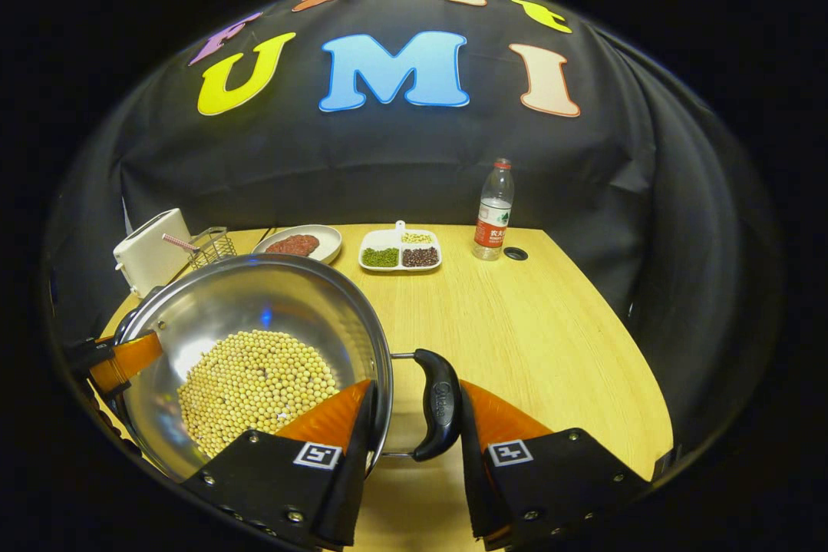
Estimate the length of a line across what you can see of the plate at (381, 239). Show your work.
Physical span ~ 16.5 cm
Edges: (360, 246), (439, 246)
Span in the image = 439 - 360 = 79 px
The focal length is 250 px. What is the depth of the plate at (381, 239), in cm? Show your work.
Depth = focal length * physical span / span in the image = 250 * 16.5 / 79 = 52.2 cm
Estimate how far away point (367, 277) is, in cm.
44.4
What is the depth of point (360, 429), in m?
0.086
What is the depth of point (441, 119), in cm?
44.9
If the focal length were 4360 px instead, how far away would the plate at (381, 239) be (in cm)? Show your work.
Depth = focal length * physical span / span in the image = 4360 * 16.5 / 79 = 910.6 cm
